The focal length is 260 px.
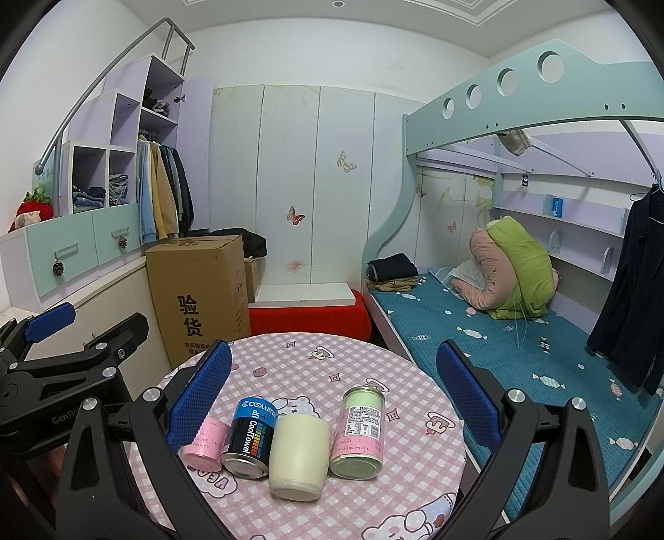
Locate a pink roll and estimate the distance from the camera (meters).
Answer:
(206, 442), 0.247 meters

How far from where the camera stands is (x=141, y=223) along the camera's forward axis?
1032 millimetres

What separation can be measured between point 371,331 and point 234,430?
4.743 feet

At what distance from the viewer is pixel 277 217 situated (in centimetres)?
170.7

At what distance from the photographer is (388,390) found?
0.433 m

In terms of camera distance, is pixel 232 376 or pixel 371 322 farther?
pixel 371 322

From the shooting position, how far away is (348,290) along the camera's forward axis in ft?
5.767

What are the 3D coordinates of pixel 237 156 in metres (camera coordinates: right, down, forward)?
(-0.645, -0.771, 1.542)

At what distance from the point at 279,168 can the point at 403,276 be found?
1.096 metres

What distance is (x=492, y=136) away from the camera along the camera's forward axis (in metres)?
1.657

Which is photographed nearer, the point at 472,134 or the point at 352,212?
the point at 472,134

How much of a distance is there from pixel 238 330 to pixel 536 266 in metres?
1.674

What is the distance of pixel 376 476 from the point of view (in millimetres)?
259

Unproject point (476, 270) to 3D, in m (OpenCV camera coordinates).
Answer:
(0.927, 0.004, 1.461)

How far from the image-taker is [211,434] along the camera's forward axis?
10.30 inches

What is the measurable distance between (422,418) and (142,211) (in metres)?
1.409

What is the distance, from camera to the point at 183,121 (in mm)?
1319

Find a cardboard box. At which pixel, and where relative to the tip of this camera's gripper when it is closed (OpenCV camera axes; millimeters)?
[199, 290], offset (-605, 59, 924)

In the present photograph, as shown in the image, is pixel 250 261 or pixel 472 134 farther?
pixel 250 261

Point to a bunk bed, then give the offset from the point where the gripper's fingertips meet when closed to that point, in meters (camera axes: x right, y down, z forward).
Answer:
[498, 324], offset (0.910, 0.263, 1.041)
